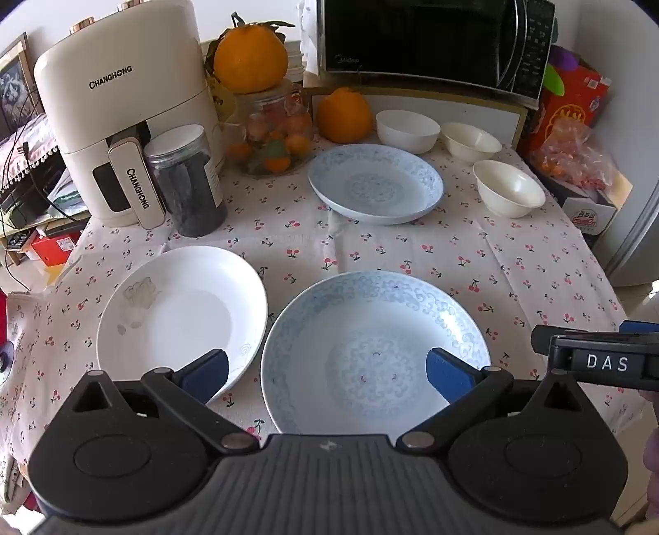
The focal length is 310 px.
Estimate how far from the lens point (x=450, y=115) is. Roughly is fine.
Point (x=450, y=115) appears at a camera distance of 53 centimetres.
Are the camera and point (x=503, y=283) separated by more than 10 centimetres?
yes
What distance separates point (x=396, y=208) from the camera? Roughly is fine.
In camera coordinates, point (x=396, y=208) has a depth of 37 centimetres.
How far is point (x=274, y=271) from me, looking through this camera? Roughly is fine.
Point (x=274, y=271) is at a depth of 31 centimetres.
What depth does the camera see point (x=152, y=220) at? Roughly is fine.
Along the camera's viewing axis, point (x=152, y=220) is 31 centimetres out.
Could you work out the distance between point (x=212, y=62) and point (x=450, y=115)? Roughly is fine.
The distance from point (x=212, y=62) to point (x=450, y=115) is 47 centimetres.
Point (x=212, y=62) — depth? Roughly is fine.
In this image, the depth of point (x=212, y=62) is roughly 30 centimetres.
I want to know how far point (x=316, y=215) is from the camera. Roughly is fine.
Relative to the camera, point (x=316, y=215) sits at a depth of 36 centimetres.
